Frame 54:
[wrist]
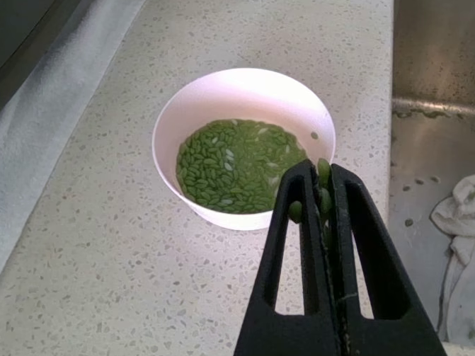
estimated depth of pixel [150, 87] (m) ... 0.389
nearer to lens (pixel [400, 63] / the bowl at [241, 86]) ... bowl at [241, 86]
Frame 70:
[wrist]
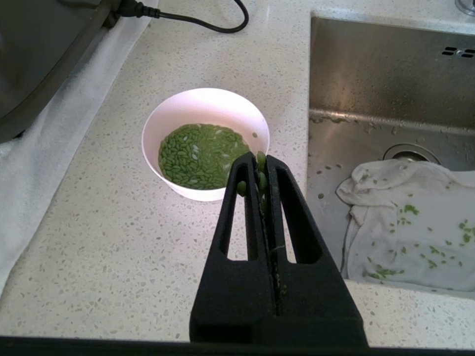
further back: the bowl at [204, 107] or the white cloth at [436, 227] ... white cloth
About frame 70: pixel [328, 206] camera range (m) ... 0.544
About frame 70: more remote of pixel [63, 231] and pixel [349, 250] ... pixel [349, 250]
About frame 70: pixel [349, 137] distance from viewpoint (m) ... 0.613
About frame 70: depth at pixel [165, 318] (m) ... 0.262
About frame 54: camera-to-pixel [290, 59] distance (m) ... 0.398
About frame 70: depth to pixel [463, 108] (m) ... 0.592
